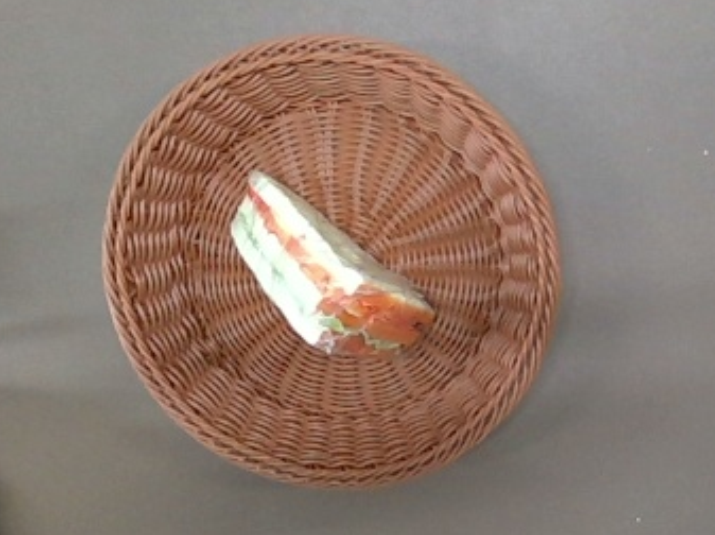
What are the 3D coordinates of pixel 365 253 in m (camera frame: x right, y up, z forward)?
(0.007, 0.008, 0.553)

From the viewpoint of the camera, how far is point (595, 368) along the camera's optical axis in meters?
0.57

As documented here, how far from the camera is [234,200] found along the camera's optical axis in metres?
0.58

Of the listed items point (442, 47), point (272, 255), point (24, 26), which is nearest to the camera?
point (272, 255)

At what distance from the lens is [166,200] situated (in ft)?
1.87

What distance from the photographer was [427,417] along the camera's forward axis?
1.866 ft

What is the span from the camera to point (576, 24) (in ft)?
1.77

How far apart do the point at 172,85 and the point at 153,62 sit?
19 millimetres

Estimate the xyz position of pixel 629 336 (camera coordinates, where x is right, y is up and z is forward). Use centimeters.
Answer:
(19.3, -4.8, 56.6)

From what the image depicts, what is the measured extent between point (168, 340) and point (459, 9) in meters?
0.29

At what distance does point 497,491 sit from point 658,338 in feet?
0.54

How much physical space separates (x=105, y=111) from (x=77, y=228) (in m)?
0.08

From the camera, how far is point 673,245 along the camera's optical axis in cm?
55.2

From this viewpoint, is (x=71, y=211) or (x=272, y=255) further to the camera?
(x=71, y=211)

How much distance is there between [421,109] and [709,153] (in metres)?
0.20

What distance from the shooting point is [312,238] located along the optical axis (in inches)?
19.57

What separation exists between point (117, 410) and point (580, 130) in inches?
15.39

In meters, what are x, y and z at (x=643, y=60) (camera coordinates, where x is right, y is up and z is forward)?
(0.189, 0.137, 0.537)

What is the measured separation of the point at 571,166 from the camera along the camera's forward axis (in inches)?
21.85

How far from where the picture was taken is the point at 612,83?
0.54 metres

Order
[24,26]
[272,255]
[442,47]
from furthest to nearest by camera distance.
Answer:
[24,26] > [442,47] > [272,255]

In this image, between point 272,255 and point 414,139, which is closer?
point 272,255

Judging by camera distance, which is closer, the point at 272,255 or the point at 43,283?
the point at 272,255
